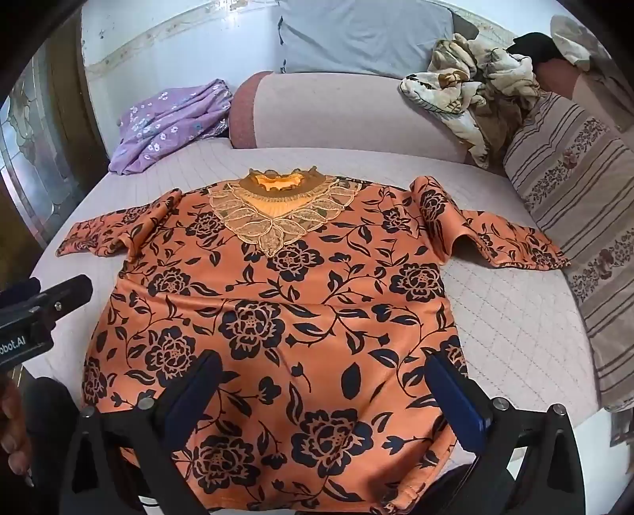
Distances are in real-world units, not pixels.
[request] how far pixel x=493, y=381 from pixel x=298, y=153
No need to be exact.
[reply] about 0.64 m
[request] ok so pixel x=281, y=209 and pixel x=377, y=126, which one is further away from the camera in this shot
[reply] pixel x=377, y=126
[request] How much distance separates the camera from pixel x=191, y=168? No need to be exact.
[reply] about 0.53 m
